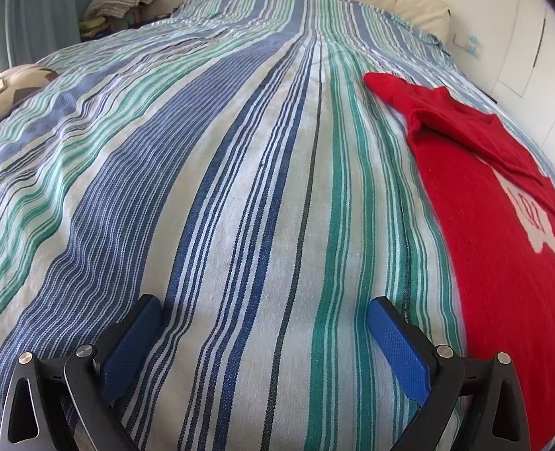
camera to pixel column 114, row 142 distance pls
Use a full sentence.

Pixel column 114, row 142 is at a depth of 137 mm.

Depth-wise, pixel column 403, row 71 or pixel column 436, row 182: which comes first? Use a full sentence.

Looking at pixel column 403, row 71 and pixel column 436, row 182, the camera sits closer to pixel column 436, row 182.

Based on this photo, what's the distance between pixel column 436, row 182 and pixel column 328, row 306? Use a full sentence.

The segment joining pixel column 436, row 182 and pixel column 328, row 306 has a length of 126 mm.

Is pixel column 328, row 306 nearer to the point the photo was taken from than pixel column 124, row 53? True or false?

true

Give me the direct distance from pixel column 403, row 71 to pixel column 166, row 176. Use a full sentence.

The real-world distance between pixel column 403, row 71 and pixel column 166, row 176 is approximately 526 mm.

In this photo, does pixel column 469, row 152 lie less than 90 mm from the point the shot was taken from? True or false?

false

